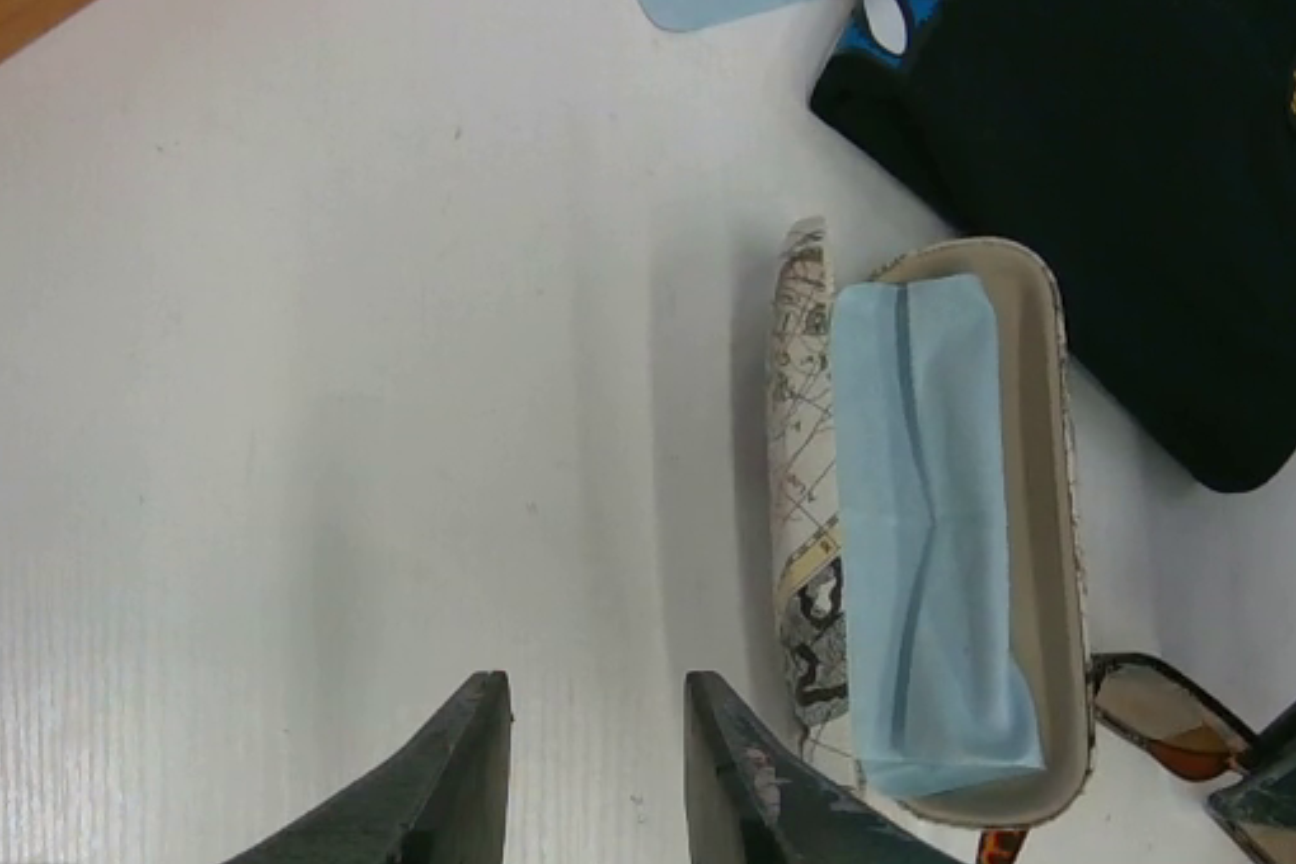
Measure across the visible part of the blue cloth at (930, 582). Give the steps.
Physical size ≈ 13.7 cm
Endpoints: (899, 289), (952, 789)
Apparent size = sqrt((952 - 899)^2 + (789 - 289)^2) = 503 px
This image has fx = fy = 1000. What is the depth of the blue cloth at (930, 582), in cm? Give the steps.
Depth = focal length * physical size / apparent size = 1000 * 13.7 / 503 = 27.2 cm
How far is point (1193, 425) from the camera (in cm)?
32.4
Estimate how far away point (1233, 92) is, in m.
0.336
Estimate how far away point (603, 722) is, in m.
0.259
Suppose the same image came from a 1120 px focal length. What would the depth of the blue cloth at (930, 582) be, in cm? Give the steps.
Depth = focal length * physical size / apparent size = 1120 * 13.7 / 503 = 30.5 cm
